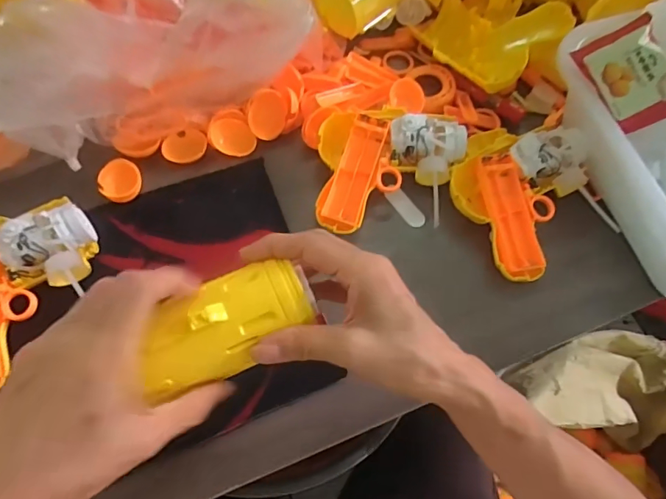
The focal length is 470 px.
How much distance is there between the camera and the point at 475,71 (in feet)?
1.59

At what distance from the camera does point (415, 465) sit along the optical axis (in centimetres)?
49.9

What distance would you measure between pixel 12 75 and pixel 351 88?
291 mm

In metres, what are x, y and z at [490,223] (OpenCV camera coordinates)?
(0.143, -0.024, 0.421)

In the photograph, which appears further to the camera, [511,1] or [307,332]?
[511,1]

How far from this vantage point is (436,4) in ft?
1.71

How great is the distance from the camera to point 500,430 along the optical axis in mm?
267

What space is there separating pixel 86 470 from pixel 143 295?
8.3 cm

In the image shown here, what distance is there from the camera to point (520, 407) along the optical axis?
0.27 metres

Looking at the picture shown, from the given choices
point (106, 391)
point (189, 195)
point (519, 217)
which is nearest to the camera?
point (106, 391)

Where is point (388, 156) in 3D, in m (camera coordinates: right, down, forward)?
(0.051, -0.086, 0.433)

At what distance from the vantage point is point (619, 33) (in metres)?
0.39

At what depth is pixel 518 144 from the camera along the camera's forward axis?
0.43 metres

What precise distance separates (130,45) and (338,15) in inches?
7.83

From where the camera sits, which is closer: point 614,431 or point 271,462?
point 271,462

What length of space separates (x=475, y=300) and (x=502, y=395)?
0.16 meters

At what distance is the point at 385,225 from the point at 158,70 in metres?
0.23

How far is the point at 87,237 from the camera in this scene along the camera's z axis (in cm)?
39.1

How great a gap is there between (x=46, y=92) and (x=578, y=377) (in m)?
0.74

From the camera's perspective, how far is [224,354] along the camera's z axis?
26.7 cm

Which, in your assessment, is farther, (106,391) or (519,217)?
(519,217)

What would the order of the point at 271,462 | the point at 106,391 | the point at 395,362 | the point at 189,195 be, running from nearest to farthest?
1. the point at 106,391
2. the point at 395,362
3. the point at 271,462
4. the point at 189,195

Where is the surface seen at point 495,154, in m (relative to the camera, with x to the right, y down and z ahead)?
(0.151, -0.088, 0.433)
